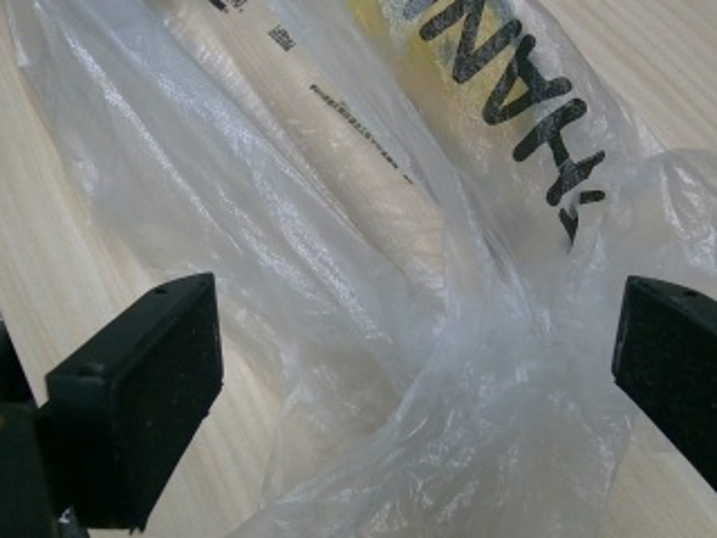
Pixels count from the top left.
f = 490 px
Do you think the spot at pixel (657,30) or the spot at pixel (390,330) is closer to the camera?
The spot at pixel (390,330)
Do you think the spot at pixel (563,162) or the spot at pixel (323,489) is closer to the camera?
The spot at pixel (563,162)
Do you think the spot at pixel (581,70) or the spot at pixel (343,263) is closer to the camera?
The spot at pixel (581,70)
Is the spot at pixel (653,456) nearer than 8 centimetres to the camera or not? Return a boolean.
False
